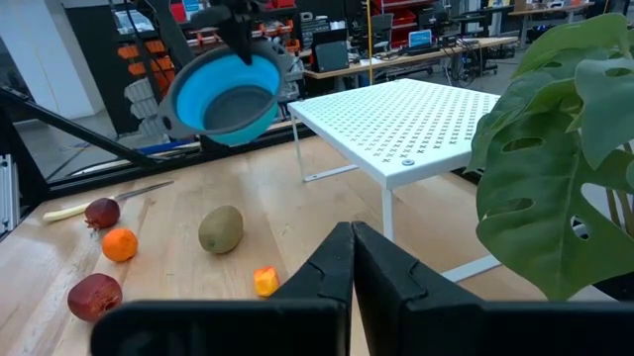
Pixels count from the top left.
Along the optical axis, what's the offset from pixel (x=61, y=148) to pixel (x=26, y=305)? -354.0 cm
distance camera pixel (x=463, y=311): 3.8 cm
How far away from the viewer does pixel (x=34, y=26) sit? 358.9 cm
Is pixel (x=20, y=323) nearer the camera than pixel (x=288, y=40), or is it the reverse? pixel (x=20, y=323)
